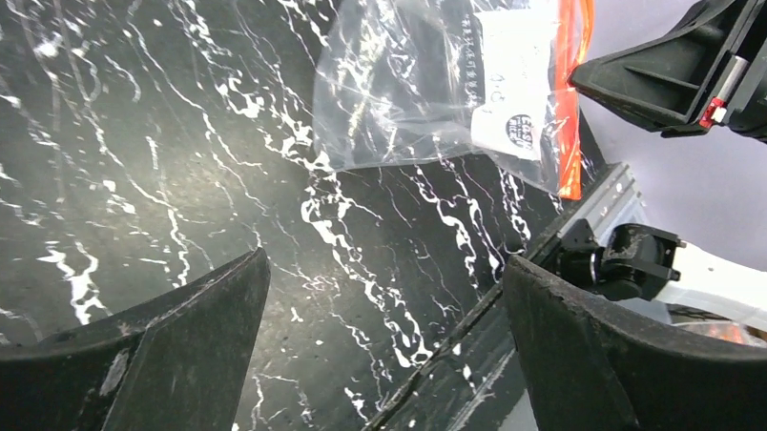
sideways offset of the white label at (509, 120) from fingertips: 8.9 centimeters right
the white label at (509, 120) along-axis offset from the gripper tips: 16.1 centimeters
